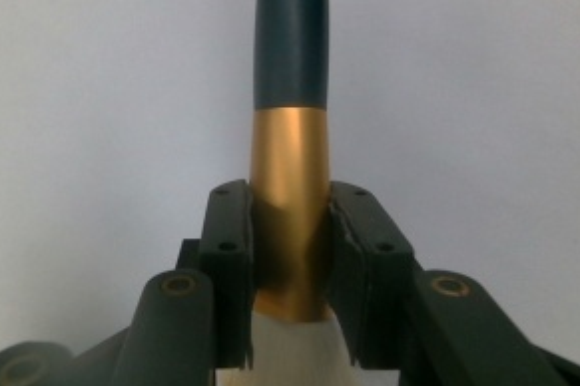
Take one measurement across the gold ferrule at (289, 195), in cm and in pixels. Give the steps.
True size ≈ 3.9 cm
Opposite edges: (287, 108), (292, 320)
Size in the image = sqrt((292 - 287)^2 + (320 - 108)^2) = 212 px
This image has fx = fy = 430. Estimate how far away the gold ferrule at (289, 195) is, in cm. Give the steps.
Distance = focal length * true size / size in the image = 430 * 3.9 / 212 = 7.9 cm
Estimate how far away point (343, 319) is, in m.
0.075
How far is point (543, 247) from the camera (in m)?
0.134
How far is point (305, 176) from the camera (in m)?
0.080
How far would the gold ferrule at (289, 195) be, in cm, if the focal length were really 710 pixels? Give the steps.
Distance = focal length * true size / size in the image = 710 * 3.9 / 212 = 13.1 cm
